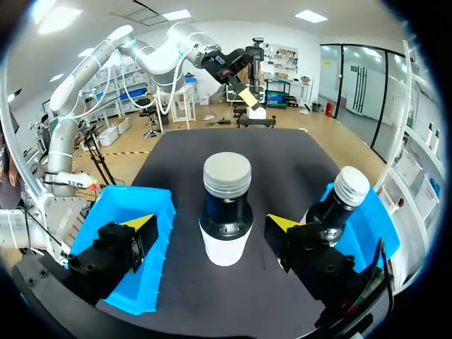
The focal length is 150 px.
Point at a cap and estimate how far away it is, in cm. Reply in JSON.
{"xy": [227, 169], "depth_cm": 11.6}
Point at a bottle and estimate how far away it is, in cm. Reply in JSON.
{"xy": [227, 215], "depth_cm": 12.9}
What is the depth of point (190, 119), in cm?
282.9
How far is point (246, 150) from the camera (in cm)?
50.5
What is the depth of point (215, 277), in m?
0.20
